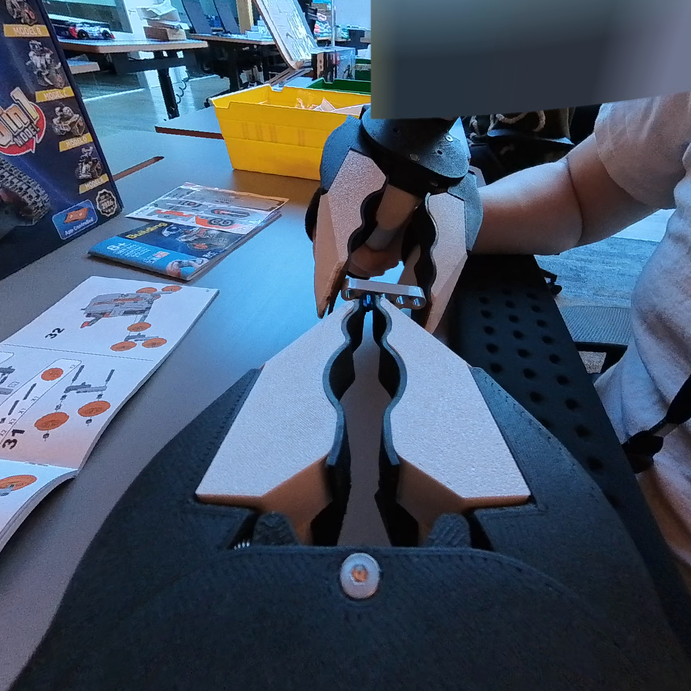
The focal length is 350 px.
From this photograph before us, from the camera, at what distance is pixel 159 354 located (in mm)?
274

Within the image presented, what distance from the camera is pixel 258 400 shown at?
8.8 cm

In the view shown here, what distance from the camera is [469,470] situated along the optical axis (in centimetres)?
6.8

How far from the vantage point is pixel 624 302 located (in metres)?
1.52

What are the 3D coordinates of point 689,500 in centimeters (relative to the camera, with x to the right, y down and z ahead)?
(21.7, 9.7, 20.6)

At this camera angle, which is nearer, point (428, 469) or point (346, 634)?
point (346, 634)

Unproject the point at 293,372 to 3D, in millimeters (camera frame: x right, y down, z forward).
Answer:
(-14, 7, 96)

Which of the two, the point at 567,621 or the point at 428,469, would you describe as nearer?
the point at 567,621

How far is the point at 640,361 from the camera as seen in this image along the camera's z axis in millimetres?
266

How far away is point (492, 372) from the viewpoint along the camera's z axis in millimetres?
238

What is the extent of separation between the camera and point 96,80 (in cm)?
441.3

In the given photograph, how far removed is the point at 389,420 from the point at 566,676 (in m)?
0.05

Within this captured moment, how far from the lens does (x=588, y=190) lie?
327 mm

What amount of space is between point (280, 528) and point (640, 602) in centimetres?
5.6

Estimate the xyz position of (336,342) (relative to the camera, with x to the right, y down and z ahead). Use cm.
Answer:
(-0.2, -0.1, 10.7)

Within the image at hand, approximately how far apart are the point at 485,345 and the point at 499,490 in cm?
21.2

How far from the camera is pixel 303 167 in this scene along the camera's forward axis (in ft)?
1.86

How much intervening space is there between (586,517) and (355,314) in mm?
84

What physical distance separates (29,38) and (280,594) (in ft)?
1.64
